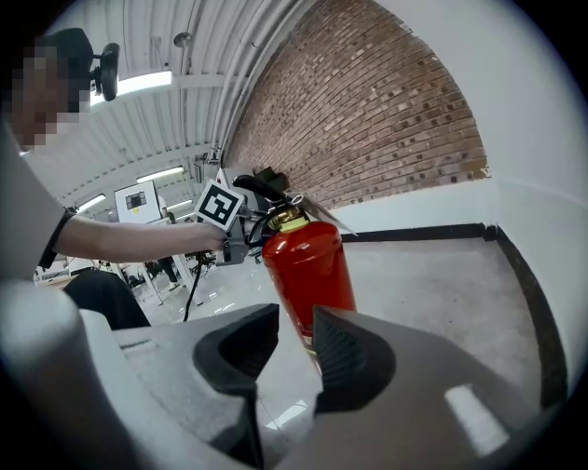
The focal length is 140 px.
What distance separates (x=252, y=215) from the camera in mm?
265

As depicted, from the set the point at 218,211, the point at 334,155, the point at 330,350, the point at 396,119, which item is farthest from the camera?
the point at 334,155

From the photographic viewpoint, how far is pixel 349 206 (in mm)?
1226

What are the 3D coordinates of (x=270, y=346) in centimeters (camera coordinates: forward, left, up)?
(9.1, 1.8, -8.7)

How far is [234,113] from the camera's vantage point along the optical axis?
1.906 meters

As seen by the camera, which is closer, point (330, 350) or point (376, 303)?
point (330, 350)

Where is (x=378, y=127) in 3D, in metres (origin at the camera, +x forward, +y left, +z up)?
(0.769, -0.607, 0.779)

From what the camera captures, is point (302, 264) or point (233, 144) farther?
point (233, 144)

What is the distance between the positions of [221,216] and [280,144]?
181.4 centimetres

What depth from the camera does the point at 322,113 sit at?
1036mm

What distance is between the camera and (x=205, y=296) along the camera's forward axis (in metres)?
1.150

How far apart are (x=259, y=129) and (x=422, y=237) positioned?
240.6 centimetres

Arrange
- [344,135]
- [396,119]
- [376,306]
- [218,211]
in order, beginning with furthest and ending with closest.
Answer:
1. [344,135]
2. [396,119]
3. [376,306]
4. [218,211]

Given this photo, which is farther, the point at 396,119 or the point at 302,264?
the point at 396,119

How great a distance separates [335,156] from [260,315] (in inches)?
53.80

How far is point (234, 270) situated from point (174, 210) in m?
4.850

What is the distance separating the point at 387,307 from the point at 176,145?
4.348 meters

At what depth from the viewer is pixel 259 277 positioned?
1223 mm

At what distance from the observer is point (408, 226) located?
840mm

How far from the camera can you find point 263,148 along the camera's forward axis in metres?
1.942

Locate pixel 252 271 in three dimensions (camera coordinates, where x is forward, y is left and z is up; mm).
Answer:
(1478, 447, -396)

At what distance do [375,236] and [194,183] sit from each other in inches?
224.69

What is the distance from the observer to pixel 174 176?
3.487 meters
